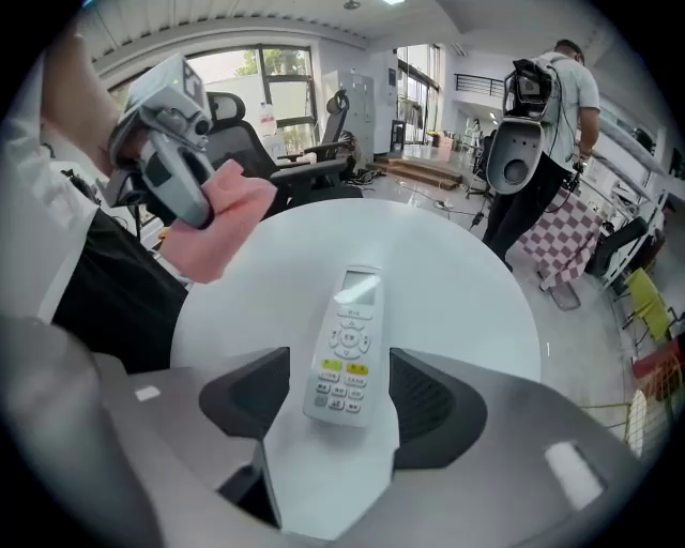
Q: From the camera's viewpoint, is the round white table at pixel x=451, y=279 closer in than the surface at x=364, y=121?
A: Yes.
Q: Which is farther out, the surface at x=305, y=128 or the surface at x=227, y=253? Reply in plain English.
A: The surface at x=305, y=128, by depth.
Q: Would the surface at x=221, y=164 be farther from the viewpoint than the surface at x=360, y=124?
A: No.
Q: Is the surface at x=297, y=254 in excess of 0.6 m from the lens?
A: No.
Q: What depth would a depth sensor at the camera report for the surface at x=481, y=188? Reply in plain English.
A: Maybe 2.05 m.
